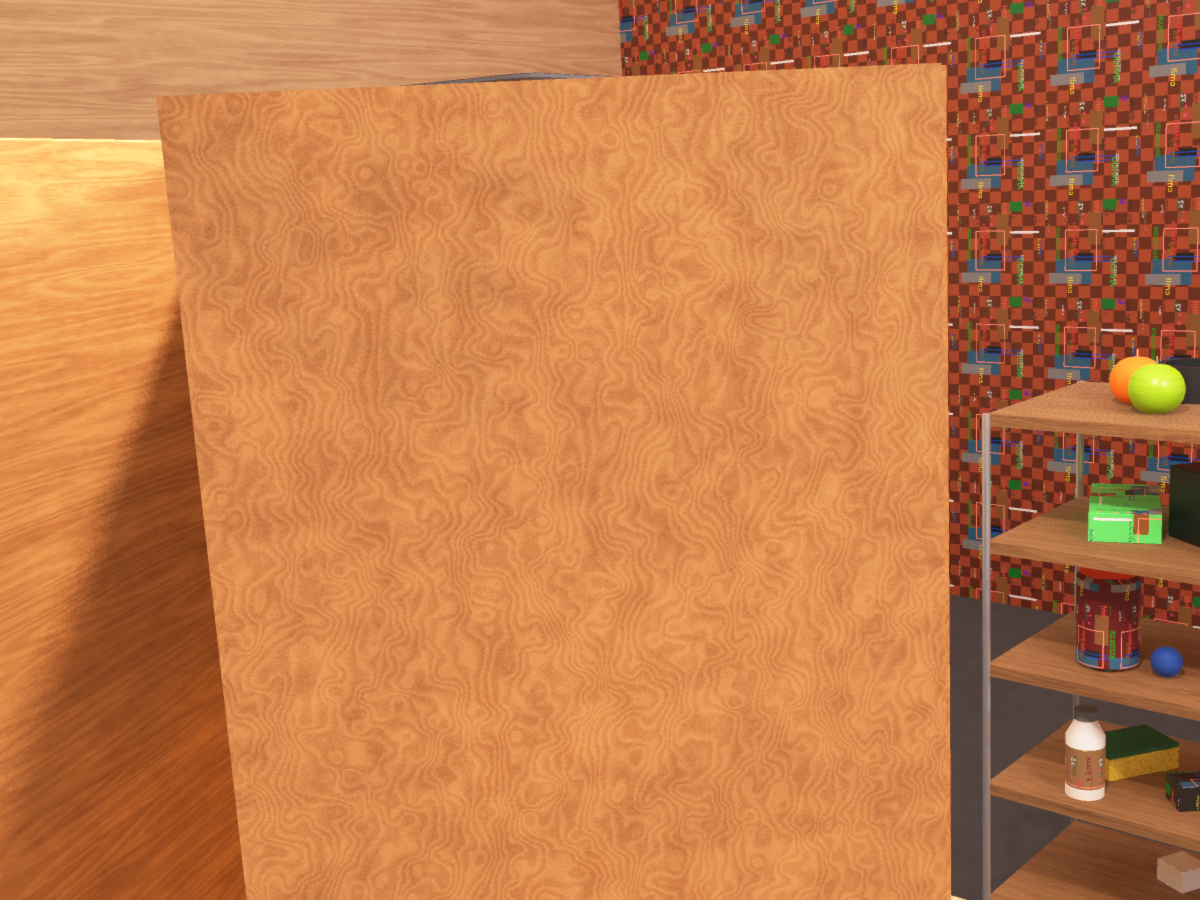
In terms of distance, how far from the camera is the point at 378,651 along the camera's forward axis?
465mm

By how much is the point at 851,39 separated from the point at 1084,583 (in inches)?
93.89

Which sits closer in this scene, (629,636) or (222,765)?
(629,636)

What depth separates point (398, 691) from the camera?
0.469m

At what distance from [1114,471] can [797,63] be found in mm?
1436

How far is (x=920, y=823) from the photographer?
0.518 metres

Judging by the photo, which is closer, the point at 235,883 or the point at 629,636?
the point at 629,636

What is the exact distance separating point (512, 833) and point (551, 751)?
32 millimetres

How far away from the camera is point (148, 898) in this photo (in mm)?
720

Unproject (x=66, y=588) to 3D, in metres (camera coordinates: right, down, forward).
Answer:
(-0.251, 0.065, 0.655)

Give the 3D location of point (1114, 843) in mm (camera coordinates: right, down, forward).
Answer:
(775, 593, 2100)

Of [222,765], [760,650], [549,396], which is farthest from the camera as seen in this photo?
[222,765]

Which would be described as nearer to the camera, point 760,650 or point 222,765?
point 760,650

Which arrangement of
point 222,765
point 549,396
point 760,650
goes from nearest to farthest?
point 549,396 < point 760,650 < point 222,765

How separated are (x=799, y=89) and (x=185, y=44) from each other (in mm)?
3112

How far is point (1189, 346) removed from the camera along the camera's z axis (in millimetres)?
3374

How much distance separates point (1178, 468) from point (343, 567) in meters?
1.588

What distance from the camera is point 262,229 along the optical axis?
1.423 feet

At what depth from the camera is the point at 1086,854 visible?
2072 millimetres

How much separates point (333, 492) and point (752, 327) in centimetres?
15.0

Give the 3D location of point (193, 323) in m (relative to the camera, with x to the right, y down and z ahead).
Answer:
(-0.127, -0.039, 0.435)

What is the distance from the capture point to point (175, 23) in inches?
127.89

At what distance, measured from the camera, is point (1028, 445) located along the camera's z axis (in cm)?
370.1
